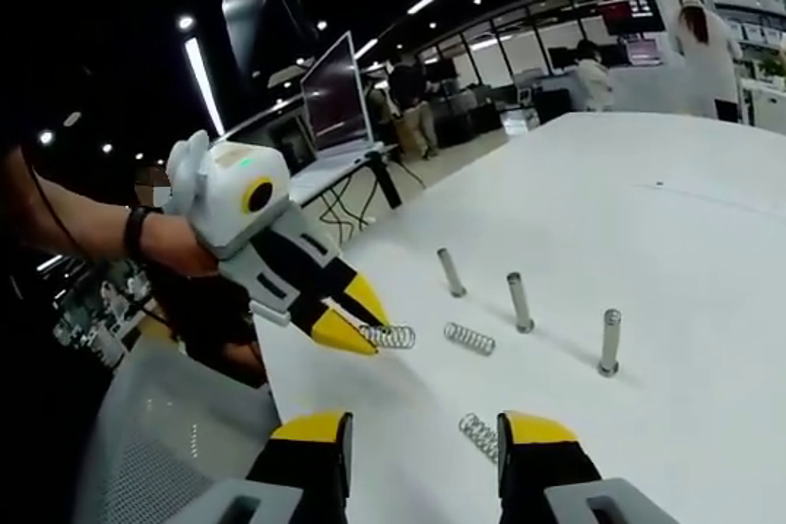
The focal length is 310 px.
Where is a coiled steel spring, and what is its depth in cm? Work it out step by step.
Pixel: (384, 337)
Opposite edges: (365, 337), (415, 337)
Span in pixels = 415 - 365 = 50 px
Actual span ~ 3.6 cm
Distance = focal length * actual span / span in pixels = 310 * 3.6 / 50 = 22.3 cm
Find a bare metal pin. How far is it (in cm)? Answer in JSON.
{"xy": [608, 367], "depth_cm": 18.6}
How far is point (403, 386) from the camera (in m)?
0.263
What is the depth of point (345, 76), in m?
0.487
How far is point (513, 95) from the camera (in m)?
4.414
